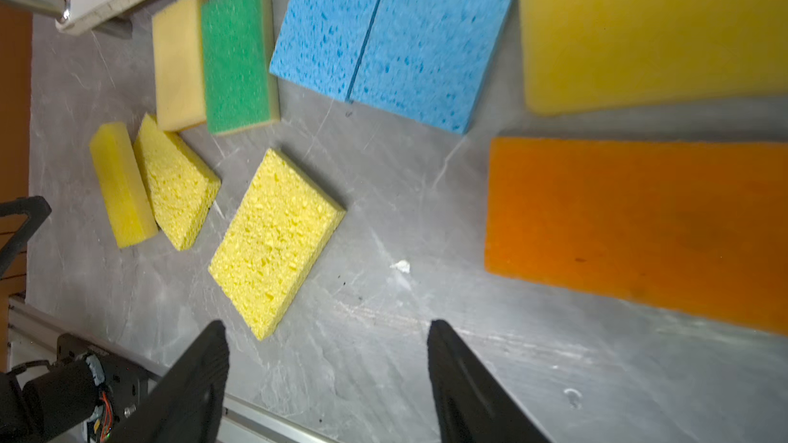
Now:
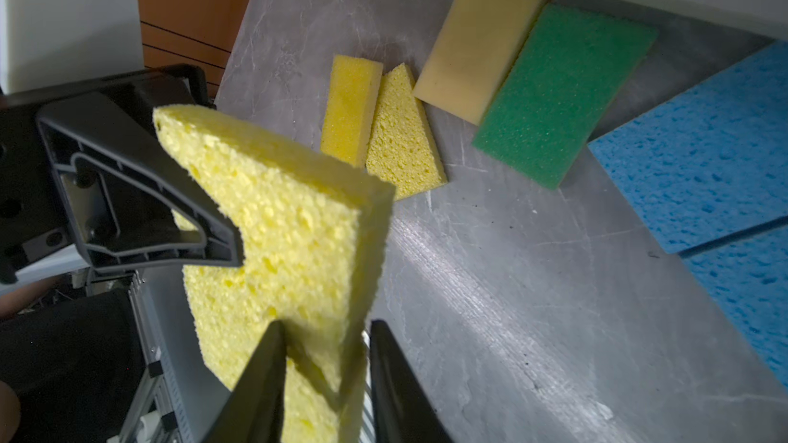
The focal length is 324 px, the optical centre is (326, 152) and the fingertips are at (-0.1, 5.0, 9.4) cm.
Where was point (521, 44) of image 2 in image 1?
[200, 38]
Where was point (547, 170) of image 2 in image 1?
[258, 106]
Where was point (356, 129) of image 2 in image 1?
[126, 192]
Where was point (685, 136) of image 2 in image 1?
[305, 21]
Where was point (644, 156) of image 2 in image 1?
[296, 51]
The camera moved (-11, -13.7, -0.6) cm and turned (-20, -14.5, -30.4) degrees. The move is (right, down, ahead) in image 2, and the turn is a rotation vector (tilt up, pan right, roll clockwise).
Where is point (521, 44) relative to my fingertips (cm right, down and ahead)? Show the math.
Match in image 1: (200, 38)
Lens distortion: small
Corrected for the turn = (200, 38) rotated by (20, 14.5, 30.4) degrees = (387, -140)
Parallax in y = -140 - 44 = -184 px
Pixels from centre = -140 - 152 = -292 px
Depth = (focal length × move down - pixels from centre × move ahead) / parallax = (324 × (-13.7) - (-292) × (-0.6)) / (-184) = (-4438.8 - 175.2) / (-184) = -4614 / (-184) = 25.1 cm
Right of the camera ≈ 15.1 cm
Down from the camera ≈ -7.8 cm
From the fingertips = (right, down, depth) - fingertips = (15.1, -7.8, 25.1) - (-0.1, 5.0, 9.4) = (15.2, -12.8, 15.7) cm
Between the fingers? no
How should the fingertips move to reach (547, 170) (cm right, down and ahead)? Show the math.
Match in image 1: (258, 106)
Lens distortion: small
Corrected for the turn = (258, 106) rotated by (20, 14.5, 30.4) degrees = (403, -25)
Parallax in y = -25 - 170 = -195 px
Pixels from centre = -25 - 152 = -177 px
Depth = (focal length × move down - pixels from centre × move ahead) / parallax = (324 × (-13.7) - (-177) × (-0.6)) / (-195) = (-4438.8 - 106.2) / (-195) = -4545 / (-195) = 23.3 cm
Right of the camera = (x - centre x) × depth / focal length = (547 - 326) × 23.3 / 324 = 15.9 cm
Down from the camera = (y - centre y) × depth / focal length = (170 - 152) × 23.3 / 324 = 1.3 cm
From the fingertips = (right, down, depth) - fingertips = (15.9, 1.3, 23.3) - (-0.1, 5.0, 9.4) = (16.0, -3.7, 13.9) cm
Between the fingers? no
